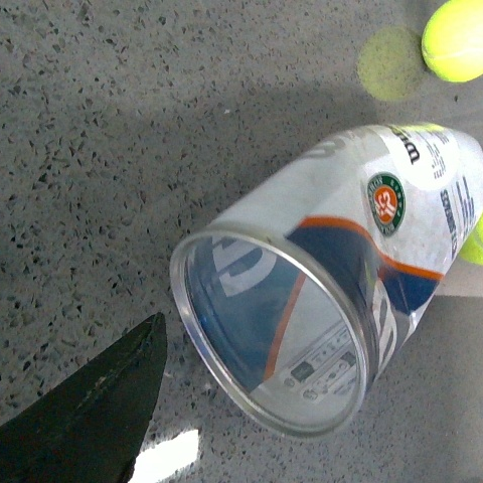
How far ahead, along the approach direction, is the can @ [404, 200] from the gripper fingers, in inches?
About 2.8in.
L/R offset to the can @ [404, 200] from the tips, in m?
Roughly 0.037m to the right for the can @ [404, 200].
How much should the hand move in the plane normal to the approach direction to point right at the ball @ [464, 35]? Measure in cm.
To line the gripper up with the ball @ [464, 35] in its own frame, it should move 13.2cm to the right and 5.7cm up.
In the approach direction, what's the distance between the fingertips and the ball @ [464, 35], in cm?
28.5cm from the fingertips.
